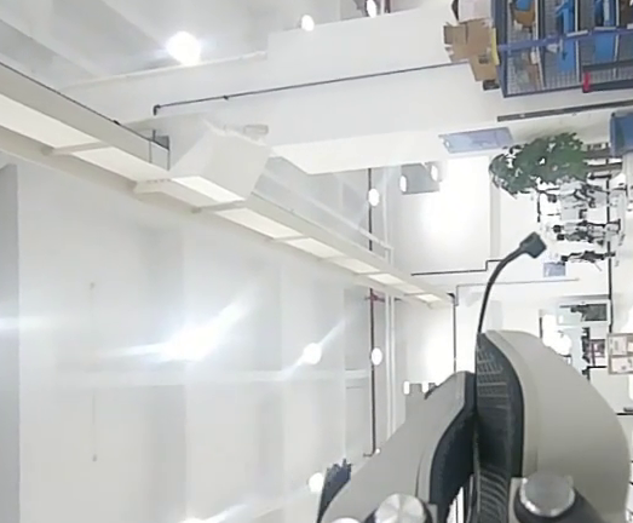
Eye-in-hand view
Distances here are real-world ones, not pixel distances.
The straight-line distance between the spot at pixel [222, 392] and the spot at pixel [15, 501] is 2.1 m.
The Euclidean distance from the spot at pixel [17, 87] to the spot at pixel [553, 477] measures 4.5 m.
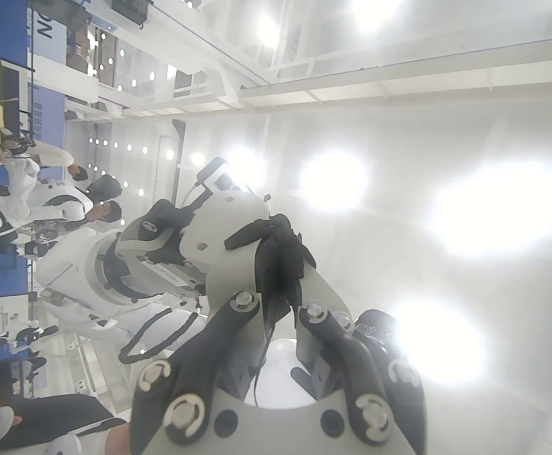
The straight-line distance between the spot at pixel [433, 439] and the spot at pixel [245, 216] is 3.4 m.
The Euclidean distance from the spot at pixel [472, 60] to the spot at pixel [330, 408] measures 2.3 m.
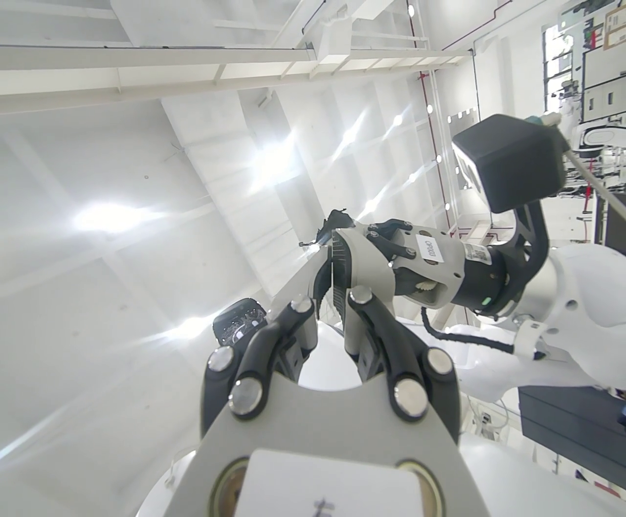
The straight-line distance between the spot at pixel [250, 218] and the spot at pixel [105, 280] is 1.5 m.
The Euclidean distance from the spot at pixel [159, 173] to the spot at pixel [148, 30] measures 1.3 m.
